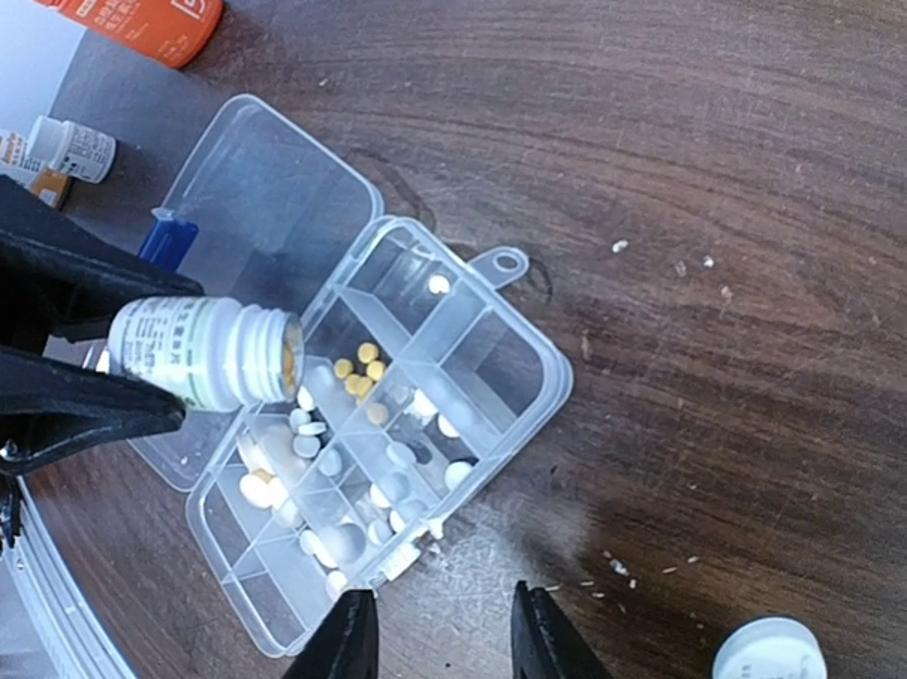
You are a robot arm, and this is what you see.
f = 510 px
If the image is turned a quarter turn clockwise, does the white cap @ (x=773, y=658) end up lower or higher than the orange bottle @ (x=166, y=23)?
Lower.
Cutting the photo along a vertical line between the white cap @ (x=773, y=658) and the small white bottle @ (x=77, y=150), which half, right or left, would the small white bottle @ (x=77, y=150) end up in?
Left.
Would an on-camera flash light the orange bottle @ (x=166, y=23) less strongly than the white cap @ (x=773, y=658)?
Yes.
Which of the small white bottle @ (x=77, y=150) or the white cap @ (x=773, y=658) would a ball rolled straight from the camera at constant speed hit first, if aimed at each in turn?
The white cap.
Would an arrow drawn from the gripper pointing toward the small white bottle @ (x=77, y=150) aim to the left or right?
Left.
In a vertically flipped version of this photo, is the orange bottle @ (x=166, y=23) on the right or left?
Left.
